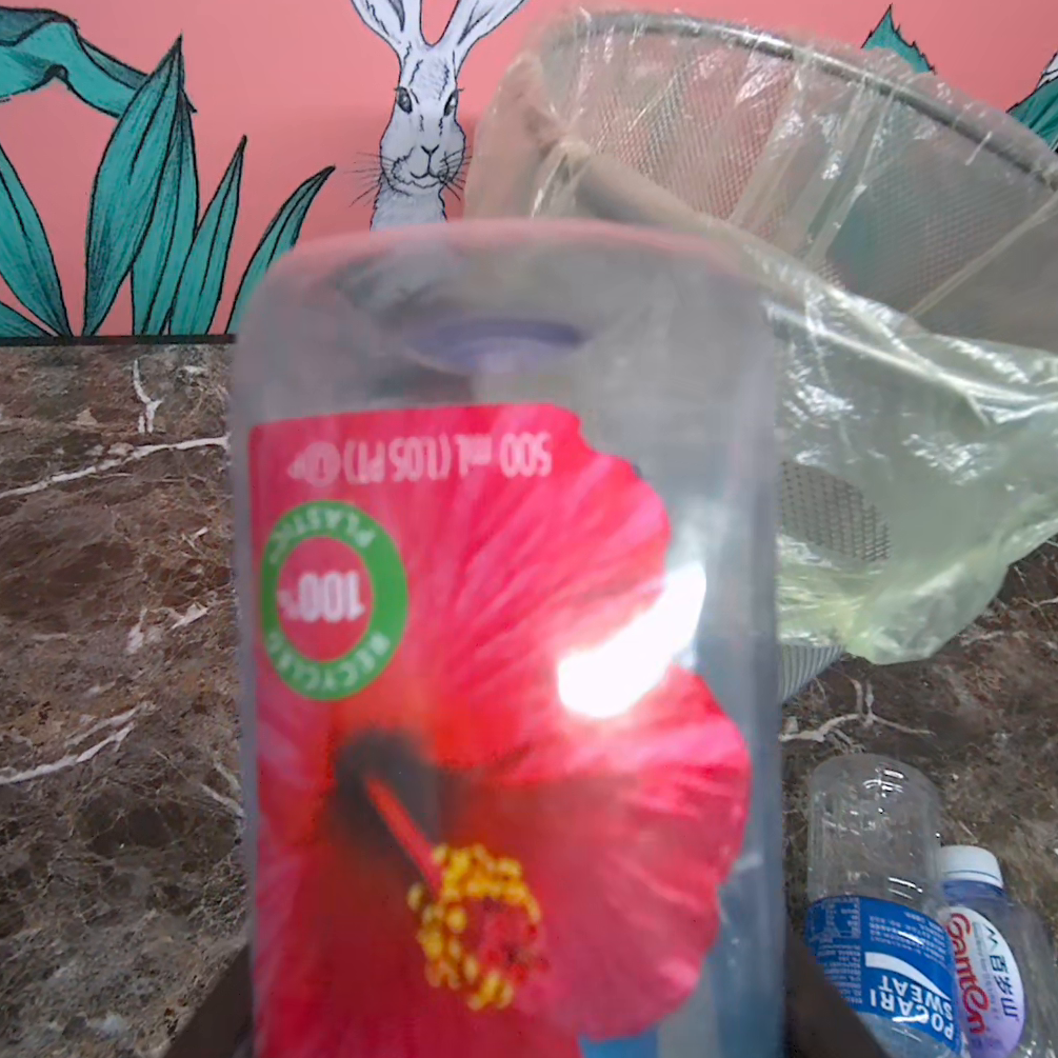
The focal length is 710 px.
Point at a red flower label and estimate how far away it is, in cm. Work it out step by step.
Pixel: (506, 760)
Opposite edges: (258, 789), (748, 784)
Size in pixels = sqrt((748 - 258)**2 + (789 - 784)**2) = 490 px
Actual size ~ 4.2 cm
Depth = focal length * actual size / size in pixels = 710 * 4.2 / 490 = 6.1 cm
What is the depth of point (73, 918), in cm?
30.5
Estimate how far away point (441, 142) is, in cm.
53.5
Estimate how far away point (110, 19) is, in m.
0.419
